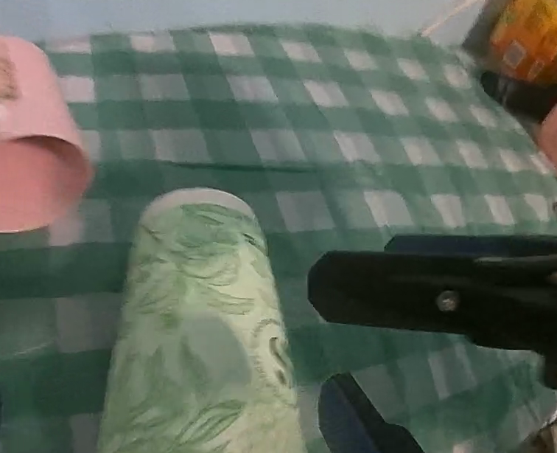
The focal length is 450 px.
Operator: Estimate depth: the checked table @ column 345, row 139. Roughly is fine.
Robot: About 350 millimeters
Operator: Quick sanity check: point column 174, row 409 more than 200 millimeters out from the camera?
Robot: No
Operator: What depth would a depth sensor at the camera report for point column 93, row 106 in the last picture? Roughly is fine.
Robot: About 285 millimeters
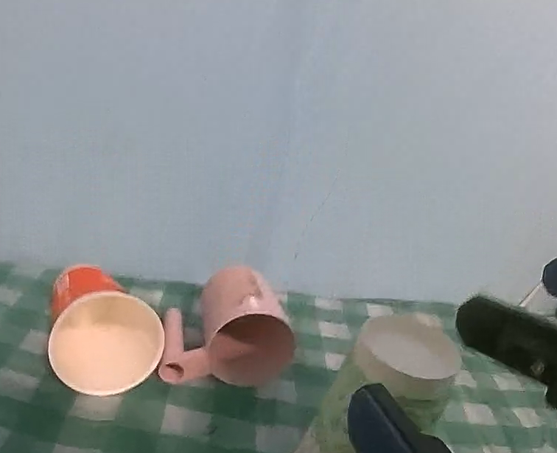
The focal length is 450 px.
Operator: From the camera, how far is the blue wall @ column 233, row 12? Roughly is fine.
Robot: About 427 millimeters
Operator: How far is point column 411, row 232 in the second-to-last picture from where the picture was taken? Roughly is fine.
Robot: About 321 millimeters
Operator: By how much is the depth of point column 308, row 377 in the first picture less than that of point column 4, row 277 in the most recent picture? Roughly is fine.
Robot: 195 millimeters
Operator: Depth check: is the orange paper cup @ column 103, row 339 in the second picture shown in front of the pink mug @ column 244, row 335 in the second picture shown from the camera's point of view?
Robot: Yes
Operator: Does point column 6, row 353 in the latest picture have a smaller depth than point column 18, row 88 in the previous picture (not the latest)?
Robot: No
